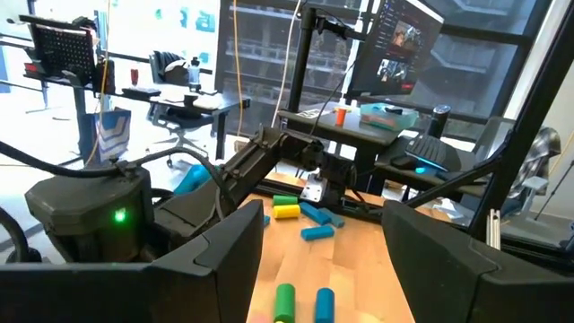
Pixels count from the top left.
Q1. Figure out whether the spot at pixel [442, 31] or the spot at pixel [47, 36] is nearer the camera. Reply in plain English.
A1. The spot at pixel [47, 36] is closer to the camera.

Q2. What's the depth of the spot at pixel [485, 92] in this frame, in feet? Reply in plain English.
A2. I'd say 10 feet.

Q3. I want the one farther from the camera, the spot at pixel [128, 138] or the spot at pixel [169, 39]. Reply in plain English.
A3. The spot at pixel [169, 39] is more distant.

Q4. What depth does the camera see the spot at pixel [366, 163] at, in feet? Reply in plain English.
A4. Its depth is about 3 feet.

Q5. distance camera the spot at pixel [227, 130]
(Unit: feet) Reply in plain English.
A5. About 10 feet.

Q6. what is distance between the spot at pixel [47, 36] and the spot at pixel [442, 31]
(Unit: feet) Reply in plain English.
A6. Just about 12 feet.

